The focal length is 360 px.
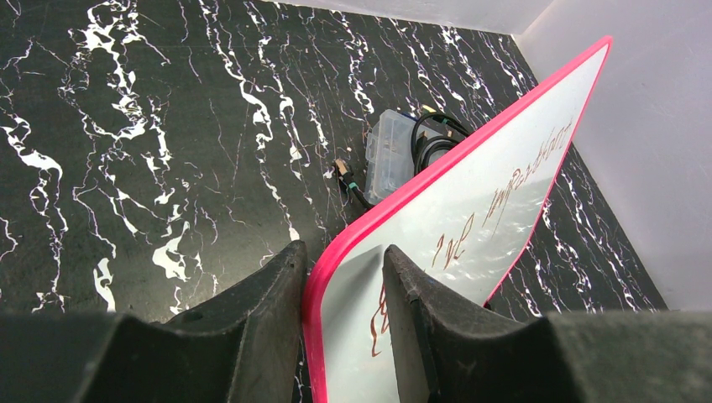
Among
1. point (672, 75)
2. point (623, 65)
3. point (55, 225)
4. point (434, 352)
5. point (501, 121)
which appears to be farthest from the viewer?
point (623, 65)

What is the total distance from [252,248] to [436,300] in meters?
0.31

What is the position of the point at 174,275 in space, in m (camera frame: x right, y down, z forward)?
(-0.159, 0.064, 0.329)

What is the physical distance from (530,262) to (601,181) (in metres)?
0.38

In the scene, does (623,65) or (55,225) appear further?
(623,65)

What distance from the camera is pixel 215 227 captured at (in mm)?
363

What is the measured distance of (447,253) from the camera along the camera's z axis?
230 millimetres

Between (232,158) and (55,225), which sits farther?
(232,158)

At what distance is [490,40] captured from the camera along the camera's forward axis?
814 mm

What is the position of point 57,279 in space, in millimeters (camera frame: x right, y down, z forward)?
(-235, 59, 288)

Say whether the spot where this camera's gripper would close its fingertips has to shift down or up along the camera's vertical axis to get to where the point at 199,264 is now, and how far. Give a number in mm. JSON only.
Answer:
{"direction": "down", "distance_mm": 38}

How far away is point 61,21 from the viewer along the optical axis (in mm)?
372

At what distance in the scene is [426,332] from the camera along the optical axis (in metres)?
0.07

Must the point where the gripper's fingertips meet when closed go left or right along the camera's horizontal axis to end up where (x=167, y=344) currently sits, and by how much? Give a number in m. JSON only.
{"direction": "left", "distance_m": 0.019}

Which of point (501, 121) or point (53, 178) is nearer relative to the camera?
point (501, 121)

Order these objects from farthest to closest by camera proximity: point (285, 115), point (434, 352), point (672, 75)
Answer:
point (672, 75), point (285, 115), point (434, 352)

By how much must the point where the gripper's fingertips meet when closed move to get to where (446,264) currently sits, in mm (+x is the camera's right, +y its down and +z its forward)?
(66, 22, 89)

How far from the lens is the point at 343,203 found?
1.474ft

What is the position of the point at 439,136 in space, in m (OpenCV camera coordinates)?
(0.116, -0.088, 0.466)

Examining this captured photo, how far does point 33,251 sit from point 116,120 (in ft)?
0.47

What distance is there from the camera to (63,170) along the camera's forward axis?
320mm

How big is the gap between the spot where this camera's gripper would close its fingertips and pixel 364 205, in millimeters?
300

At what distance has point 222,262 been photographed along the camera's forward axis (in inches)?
13.92

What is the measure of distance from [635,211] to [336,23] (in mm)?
724

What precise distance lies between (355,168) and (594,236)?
20.57 inches

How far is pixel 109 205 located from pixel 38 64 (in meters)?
0.16

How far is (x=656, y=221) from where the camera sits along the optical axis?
0.74 meters
